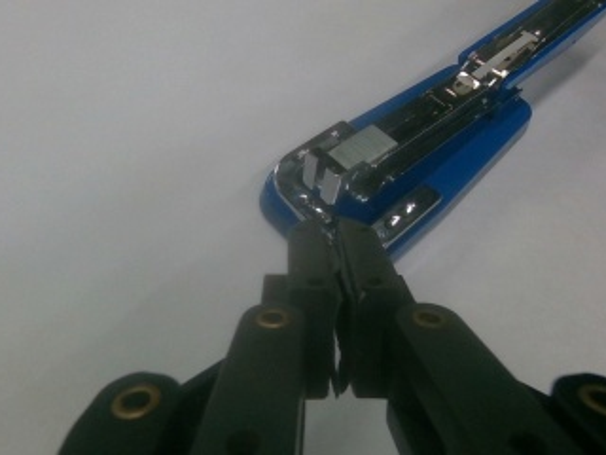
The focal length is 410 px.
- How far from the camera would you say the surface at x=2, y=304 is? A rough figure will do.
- 14 cm
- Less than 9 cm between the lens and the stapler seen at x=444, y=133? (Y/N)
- N
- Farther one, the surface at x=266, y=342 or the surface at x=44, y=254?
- the surface at x=44, y=254
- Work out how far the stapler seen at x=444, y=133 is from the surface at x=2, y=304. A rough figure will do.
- 17 cm
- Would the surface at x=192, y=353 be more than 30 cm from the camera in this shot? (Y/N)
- N
